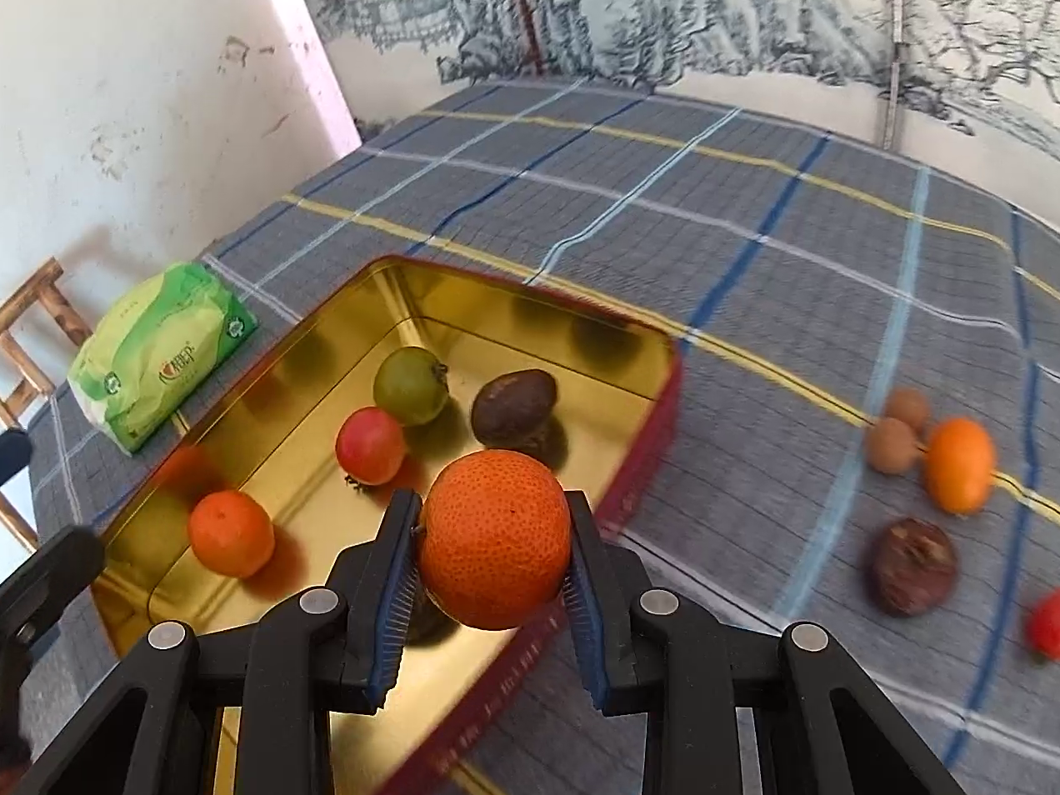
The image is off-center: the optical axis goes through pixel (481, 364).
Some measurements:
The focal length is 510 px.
Operator: Tell me the coordinates of the green tissue pack in the camera's frame of reference, where the axes are x right, y up, z backward, in centimeters.
Robot: [-21.0, 2.9, -30.2]
